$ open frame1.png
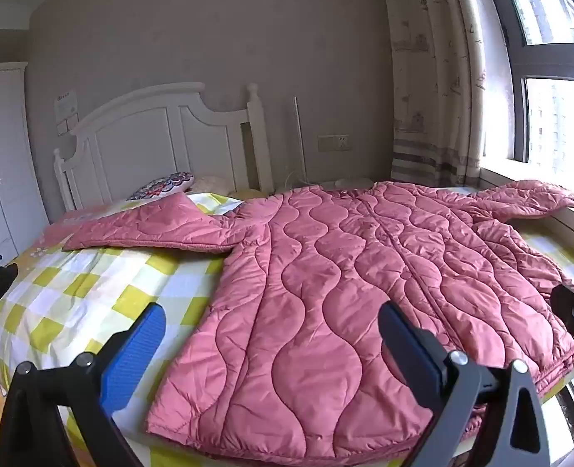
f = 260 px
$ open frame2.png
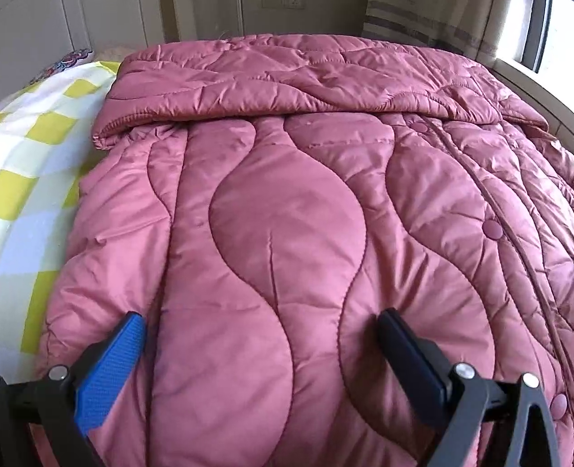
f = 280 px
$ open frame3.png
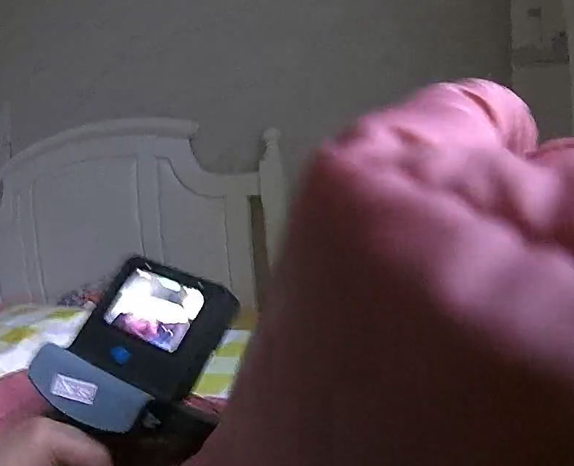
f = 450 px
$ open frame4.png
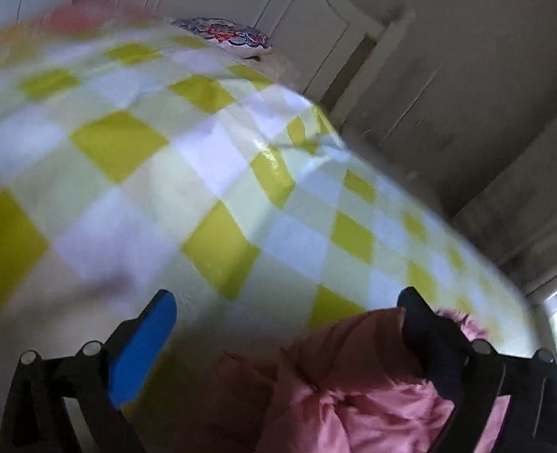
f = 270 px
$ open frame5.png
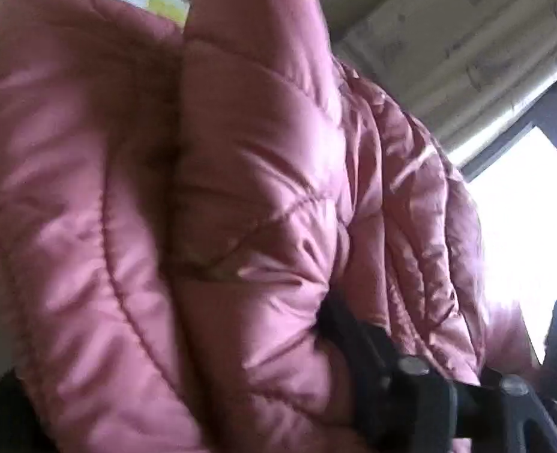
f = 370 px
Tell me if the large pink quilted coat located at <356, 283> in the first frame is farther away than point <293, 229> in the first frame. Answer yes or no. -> no
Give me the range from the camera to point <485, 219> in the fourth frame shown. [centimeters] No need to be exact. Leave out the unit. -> 78
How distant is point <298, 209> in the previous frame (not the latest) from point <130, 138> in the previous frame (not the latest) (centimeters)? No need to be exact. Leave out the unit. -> 17
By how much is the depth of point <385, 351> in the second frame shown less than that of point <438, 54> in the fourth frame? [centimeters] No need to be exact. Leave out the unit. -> 65
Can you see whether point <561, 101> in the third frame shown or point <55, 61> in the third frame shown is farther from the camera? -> point <55, 61> in the third frame shown
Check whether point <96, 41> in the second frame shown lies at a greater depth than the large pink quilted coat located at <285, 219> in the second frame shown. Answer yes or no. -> yes
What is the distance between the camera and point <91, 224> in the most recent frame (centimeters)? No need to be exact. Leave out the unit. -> 7
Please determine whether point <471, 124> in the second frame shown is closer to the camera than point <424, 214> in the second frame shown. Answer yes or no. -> no
